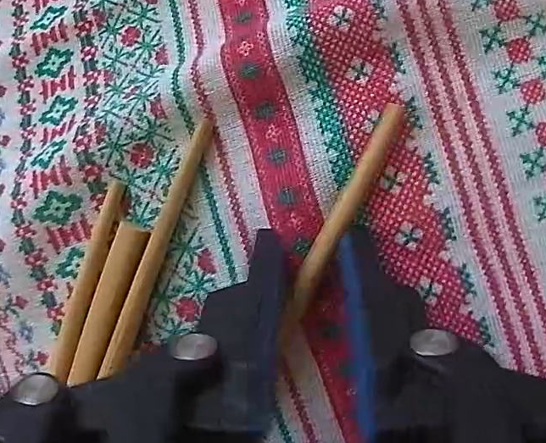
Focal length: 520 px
The depth of the spot at pixel (323,262) is 5.1 in.
In camera coordinates, the spot at pixel (232,51) has a depth of 5.2 in.
The distance between the lens and the spot at pixel (72,296) is 5.7 in.
From where the picture was taken, the spot at pixel (141,225) is about 5.7 in away.
The estimated distance from the spot at pixel (232,51) to the spot at pixel (72,296) is 3.3 in.
From the lens, the spot at pixel (475,16) is about 4.6 in away.
Straight-line distance, the spot at pixel (141,225) to the spot at pixel (310,53): 2.6 in.
Comparing how far the spot at pixel (222,412) and the spot at pixel (310,53) are from the camera, the farther is the spot at pixel (310,53).
